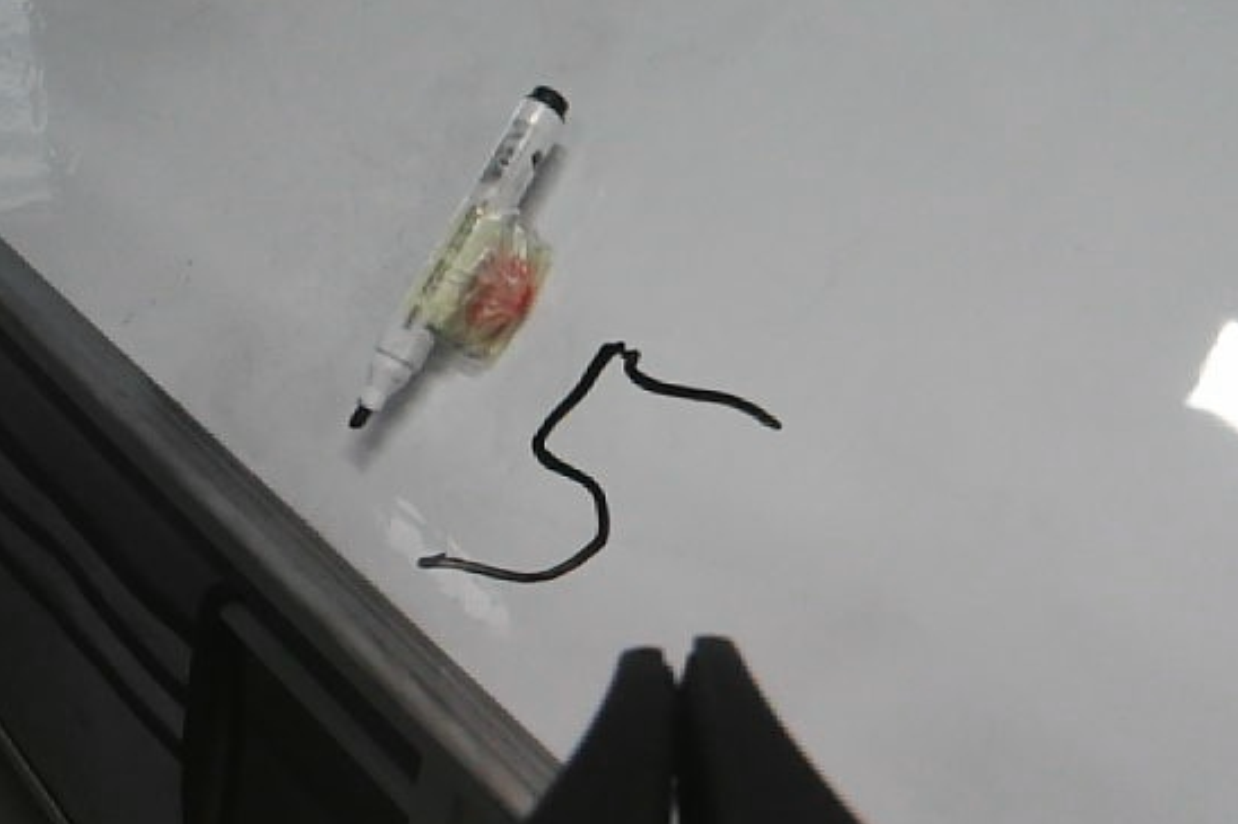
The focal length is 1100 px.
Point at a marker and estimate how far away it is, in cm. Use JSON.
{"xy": [471, 296], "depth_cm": 36.5}
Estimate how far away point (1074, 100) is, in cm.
34.2
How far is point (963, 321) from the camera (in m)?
0.326
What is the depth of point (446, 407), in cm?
37.2
